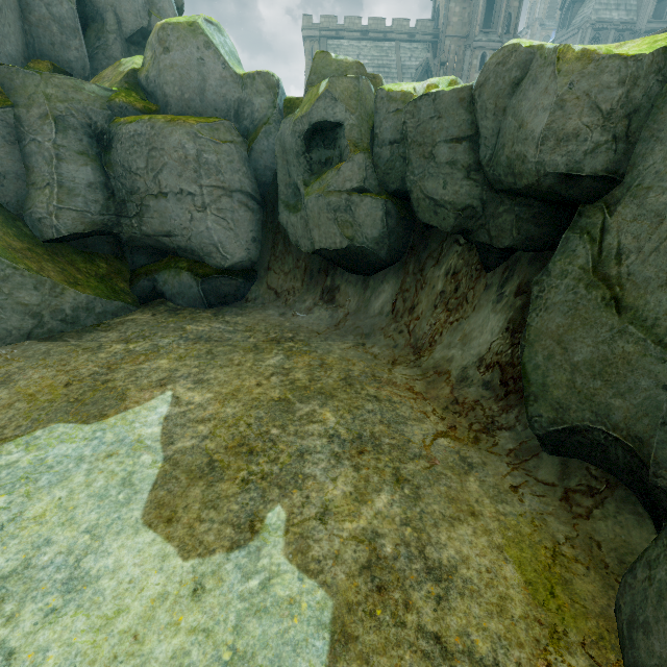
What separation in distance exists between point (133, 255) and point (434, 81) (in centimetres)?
1118

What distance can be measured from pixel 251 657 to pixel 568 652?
314 cm

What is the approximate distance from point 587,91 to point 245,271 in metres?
10.4

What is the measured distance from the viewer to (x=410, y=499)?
4.91m

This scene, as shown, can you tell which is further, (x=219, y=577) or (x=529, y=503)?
(x=529, y=503)

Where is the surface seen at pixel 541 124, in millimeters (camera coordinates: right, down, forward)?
(2944, -2959, 4723)

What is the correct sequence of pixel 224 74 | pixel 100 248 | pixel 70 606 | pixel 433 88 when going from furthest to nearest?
pixel 100 248 → pixel 224 74 → pixel 433 88 → pixel 70 606

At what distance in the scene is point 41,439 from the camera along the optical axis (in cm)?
587

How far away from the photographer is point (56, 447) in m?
5.70

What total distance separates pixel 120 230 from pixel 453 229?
35.7 feet

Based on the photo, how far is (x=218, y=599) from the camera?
369 cm

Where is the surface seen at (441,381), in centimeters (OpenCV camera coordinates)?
(243, 109, 751)

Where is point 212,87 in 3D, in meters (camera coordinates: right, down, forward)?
(-3.98, -8.08, 10.94)

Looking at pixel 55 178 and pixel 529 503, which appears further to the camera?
pixel 55 178

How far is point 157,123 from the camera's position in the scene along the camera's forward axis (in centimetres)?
1008

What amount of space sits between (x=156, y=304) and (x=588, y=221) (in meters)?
12.5

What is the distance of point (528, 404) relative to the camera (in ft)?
17.8

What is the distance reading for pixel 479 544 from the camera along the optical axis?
431 centimetres

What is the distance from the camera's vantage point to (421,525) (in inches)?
179

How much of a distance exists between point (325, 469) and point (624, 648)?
3.68 metres

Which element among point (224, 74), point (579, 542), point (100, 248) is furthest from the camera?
point (100, 248)

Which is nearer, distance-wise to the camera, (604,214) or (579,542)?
(579,542)

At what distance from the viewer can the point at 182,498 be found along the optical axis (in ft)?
15.9
